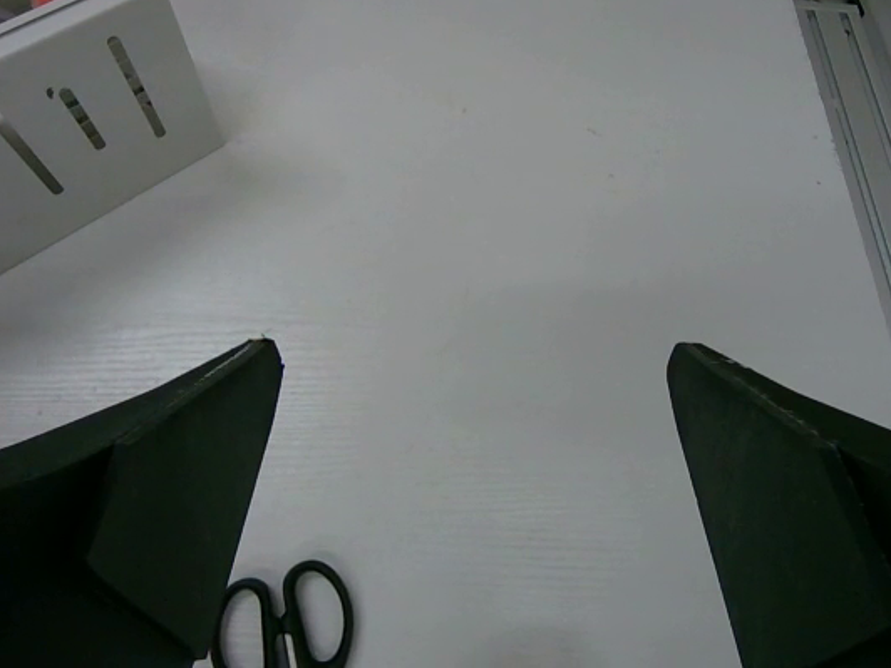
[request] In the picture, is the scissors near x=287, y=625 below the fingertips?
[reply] yes
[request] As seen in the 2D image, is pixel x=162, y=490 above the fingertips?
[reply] no
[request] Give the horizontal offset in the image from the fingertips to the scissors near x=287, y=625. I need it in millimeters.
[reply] left 83 mm
